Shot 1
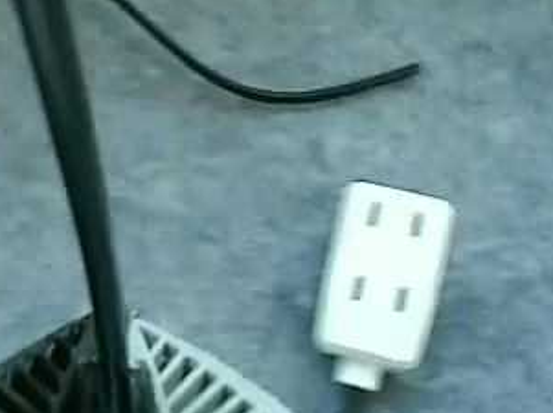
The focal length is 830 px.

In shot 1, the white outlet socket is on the right.
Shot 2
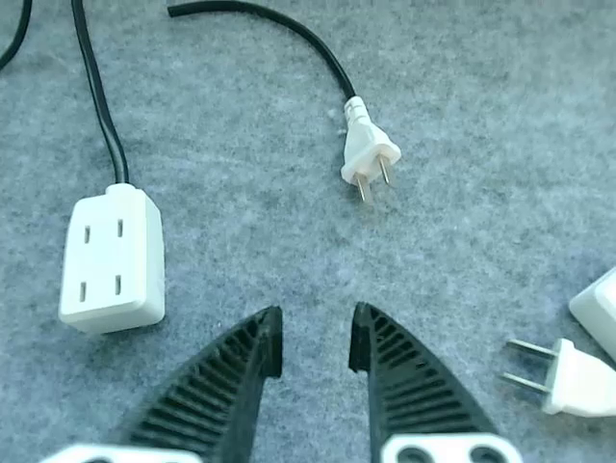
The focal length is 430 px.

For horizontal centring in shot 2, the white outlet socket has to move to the right.
